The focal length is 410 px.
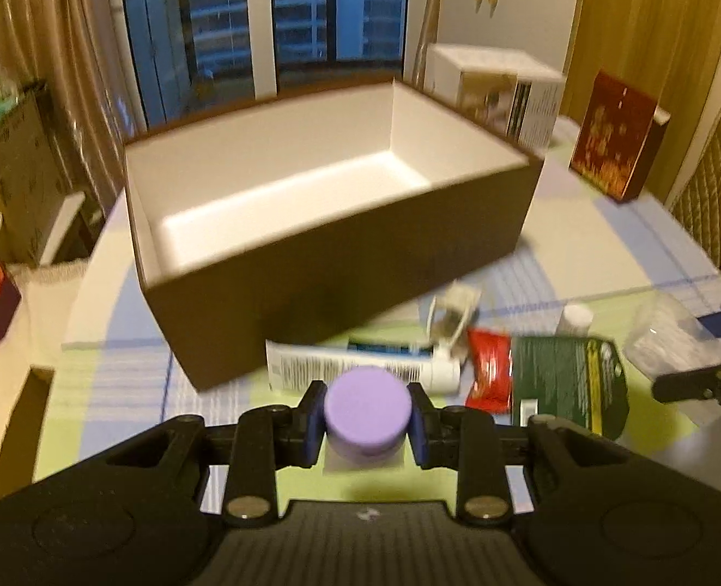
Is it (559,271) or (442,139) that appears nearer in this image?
(559,271)

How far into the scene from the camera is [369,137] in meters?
0.516

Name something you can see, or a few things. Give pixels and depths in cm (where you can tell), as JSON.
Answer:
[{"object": "toothpaste tube", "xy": [364, 358]}, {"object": "brown box", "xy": [323, 249], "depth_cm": 26.4}, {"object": "red packet", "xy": [488, 375], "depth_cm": 28.7}, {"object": "bench", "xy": [622, 249], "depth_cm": 42.9}, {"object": "green pouch", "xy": [568, 385], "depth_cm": 27.7}, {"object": "purple-lidded jar", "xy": [367, 407], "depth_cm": 12.0}]

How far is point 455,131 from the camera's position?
417mm

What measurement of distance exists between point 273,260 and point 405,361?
0.381 ft

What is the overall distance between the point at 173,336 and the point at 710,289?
23.37 inches

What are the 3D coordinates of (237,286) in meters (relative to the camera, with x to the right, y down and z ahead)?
(-0.076, -0.004, 0.245)

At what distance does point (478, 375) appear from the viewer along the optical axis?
29.1 cm

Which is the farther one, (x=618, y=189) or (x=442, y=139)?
(x=618, y=189)

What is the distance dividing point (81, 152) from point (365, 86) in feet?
4.164

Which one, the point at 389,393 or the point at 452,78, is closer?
the point at 389,393

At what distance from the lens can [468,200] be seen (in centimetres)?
31.1

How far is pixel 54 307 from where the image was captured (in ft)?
2.294

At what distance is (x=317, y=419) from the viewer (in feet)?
0.379

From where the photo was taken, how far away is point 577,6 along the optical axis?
0.539 m

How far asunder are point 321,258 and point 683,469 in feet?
1.126

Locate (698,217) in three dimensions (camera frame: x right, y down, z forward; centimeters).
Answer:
(84.4, -18.8, 74.3)

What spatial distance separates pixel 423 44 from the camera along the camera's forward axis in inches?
50.03
